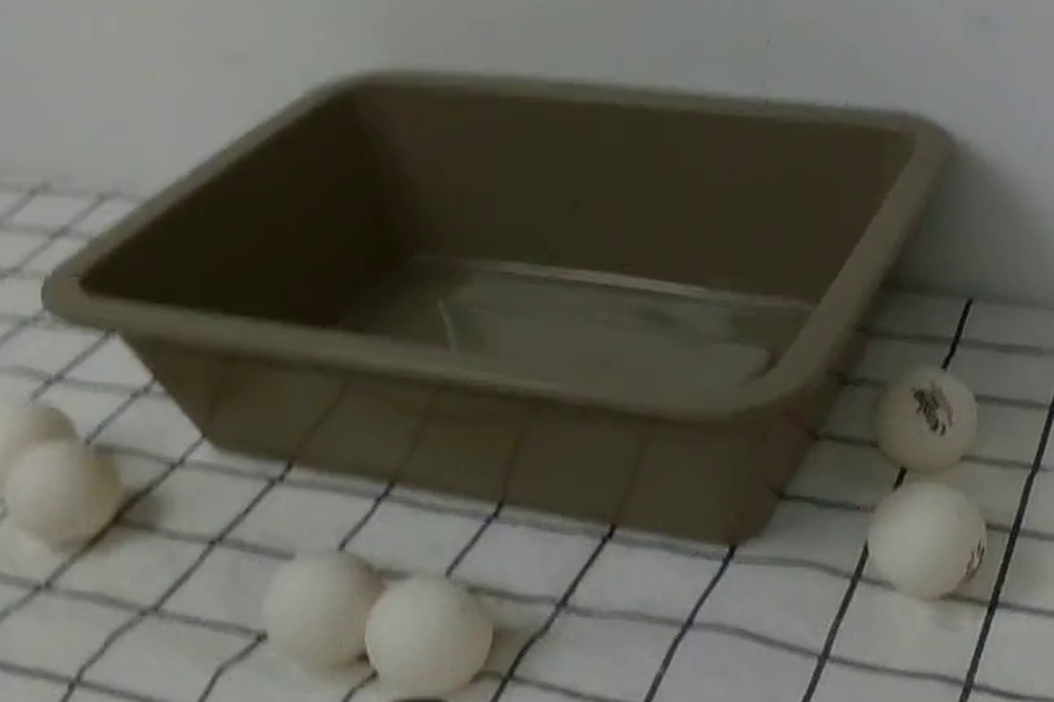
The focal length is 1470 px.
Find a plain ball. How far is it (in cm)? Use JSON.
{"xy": [432, 627], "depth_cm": 47.1}
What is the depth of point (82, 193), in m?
0.814
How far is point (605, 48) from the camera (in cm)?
64.5
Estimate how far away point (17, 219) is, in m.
0.794
